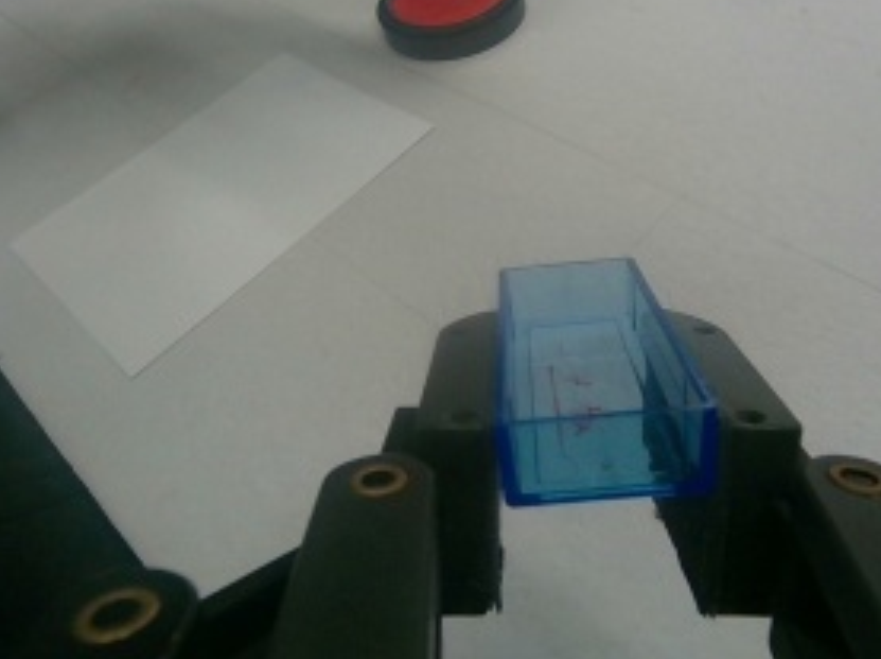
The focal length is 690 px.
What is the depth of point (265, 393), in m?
0.22
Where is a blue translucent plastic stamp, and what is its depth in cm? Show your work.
Pixel: (605, 409)
Endpoints: (500, 387), (697, 374)
Span in pixels = √((697 - 500)² + (387 - 374)²) = 197 px
Physical span ≈ 2.4 cm
Depth = focal length · physical span / span in pixels = 690 · 2.4 / 197 = 8.4 cm
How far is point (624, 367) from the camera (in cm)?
8.8
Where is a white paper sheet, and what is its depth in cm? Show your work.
Pixel: (151, 246)
Endpoints: (72, 310), (346, 87)
Span in pixels = √((346 - 72)² + (310 - 87)²) = 353 px
Physical span ≈ 14.3 cm
Depth = focal length · physical span / span in pixels = 690 · 14.3 / 353 = 28.0 cm
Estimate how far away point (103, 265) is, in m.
0.27
